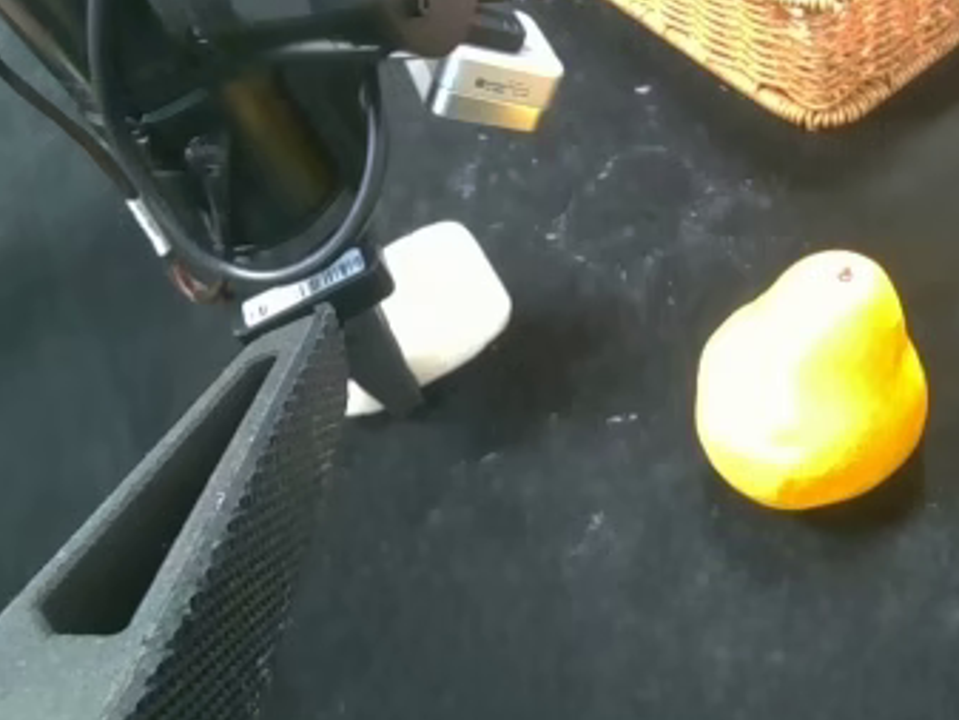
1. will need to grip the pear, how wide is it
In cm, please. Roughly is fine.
7 centimeters
